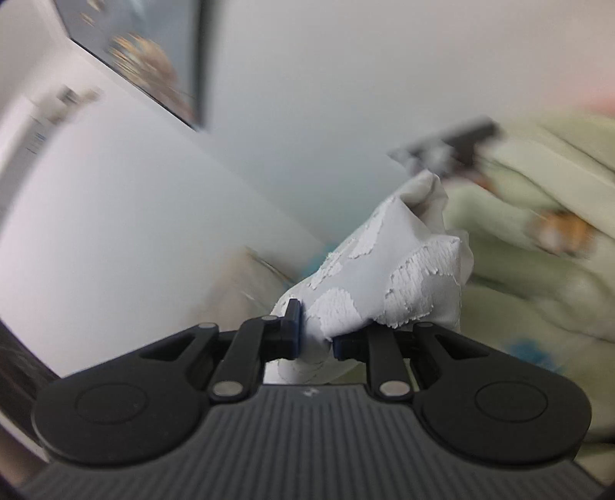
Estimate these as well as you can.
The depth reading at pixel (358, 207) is 917 mm.
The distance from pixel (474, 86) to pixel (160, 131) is 1419 mm.
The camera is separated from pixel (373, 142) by 584 mm.
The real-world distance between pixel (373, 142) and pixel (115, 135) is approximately 1340 mm.
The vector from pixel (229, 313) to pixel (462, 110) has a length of 1129 mm.
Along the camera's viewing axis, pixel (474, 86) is 311 mm out.
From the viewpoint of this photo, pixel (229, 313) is 1172 mm away.
